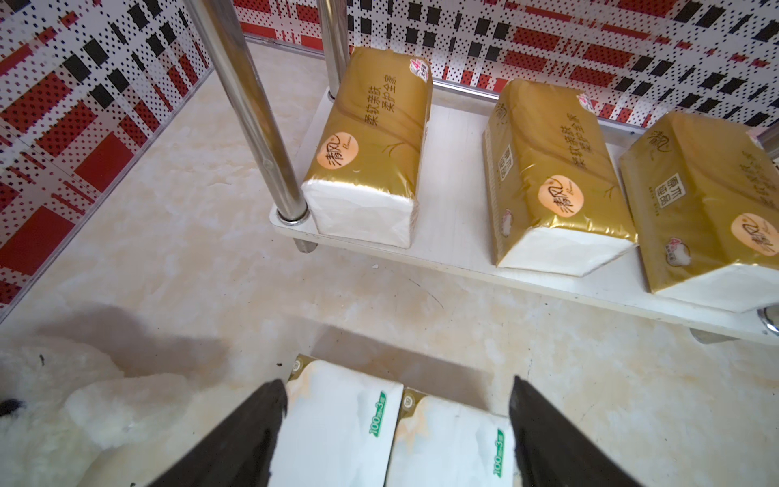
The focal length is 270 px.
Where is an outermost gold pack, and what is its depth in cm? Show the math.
Position in the image: (702, 178)
Edge pixels: (700, 115), (700, 303)
Apparent span = 303 - 115 = 188 px
Real span ≈ 16.4 cm
Depth = focal length * real span / apparent span = 270 * 16.4 / 188 = 23.6 cm
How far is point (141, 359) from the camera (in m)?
0.251
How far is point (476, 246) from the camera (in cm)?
26.0
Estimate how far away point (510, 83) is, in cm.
26.1
